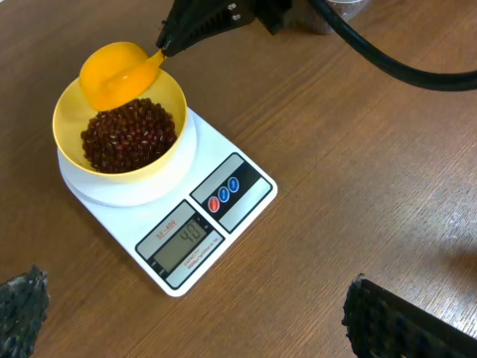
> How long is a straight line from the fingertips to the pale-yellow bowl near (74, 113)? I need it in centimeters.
26.2 centimeters
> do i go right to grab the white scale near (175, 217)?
no
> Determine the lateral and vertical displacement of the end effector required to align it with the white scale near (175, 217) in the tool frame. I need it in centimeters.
2.5 centimeters left, 9.8 centimeters down
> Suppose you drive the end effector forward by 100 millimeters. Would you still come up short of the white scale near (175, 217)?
yes
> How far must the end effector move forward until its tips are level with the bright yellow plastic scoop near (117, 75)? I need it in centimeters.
19.7 centimeters
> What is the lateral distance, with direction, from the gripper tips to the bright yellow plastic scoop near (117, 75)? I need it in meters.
0.067 meters left
